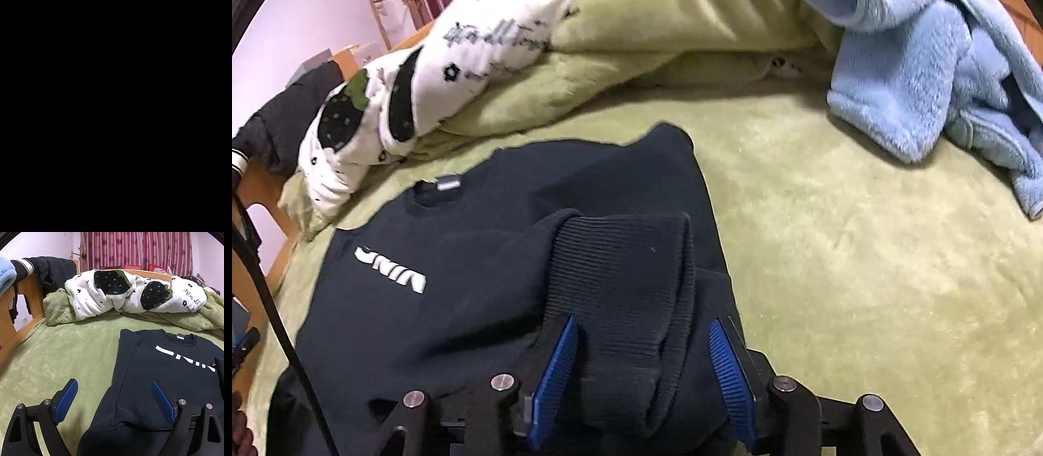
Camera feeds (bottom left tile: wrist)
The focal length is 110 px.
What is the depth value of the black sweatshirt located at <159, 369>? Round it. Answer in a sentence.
The depth of the black sweatshirt located at <159, 369> is 23 centimeters.

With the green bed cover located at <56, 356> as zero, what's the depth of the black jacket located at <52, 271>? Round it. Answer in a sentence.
The black jacket located at <52, 271> is more remote from the camera than the green bed cover located at <56, 356> by 9 centimeters.

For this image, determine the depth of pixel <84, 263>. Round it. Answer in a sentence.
The distance between the lens and pixel <84, 263> is 174 centimeters.

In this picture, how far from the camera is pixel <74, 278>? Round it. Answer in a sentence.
Pixel <74, 278> sits 45 centimeters from the camera.

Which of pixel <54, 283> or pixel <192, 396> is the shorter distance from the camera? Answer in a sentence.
When pixel <54, 283> and pixel <192, 396> are compared by distance to the camera, the closer is pixel <192, 396>.

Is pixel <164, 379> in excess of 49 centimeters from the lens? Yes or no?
no

